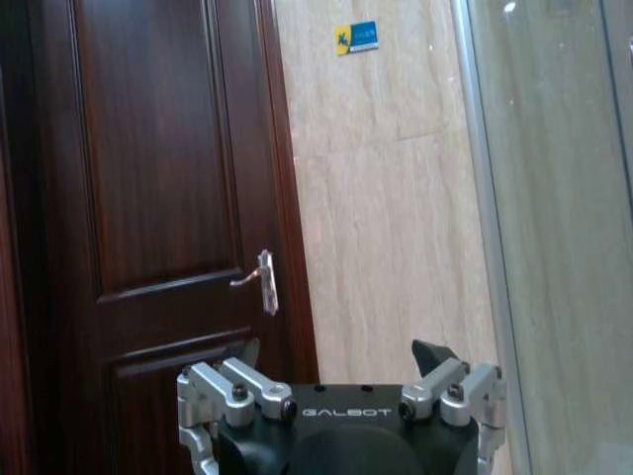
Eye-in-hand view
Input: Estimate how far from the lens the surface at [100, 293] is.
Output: 92.8cm.
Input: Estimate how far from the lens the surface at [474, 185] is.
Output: 86.1cm.
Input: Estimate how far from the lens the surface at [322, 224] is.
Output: 85.8cm.
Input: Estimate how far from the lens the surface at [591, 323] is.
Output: 58.2cm.
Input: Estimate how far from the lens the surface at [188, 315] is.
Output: 92.9cm.
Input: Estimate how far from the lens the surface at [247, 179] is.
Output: 95.1cm.
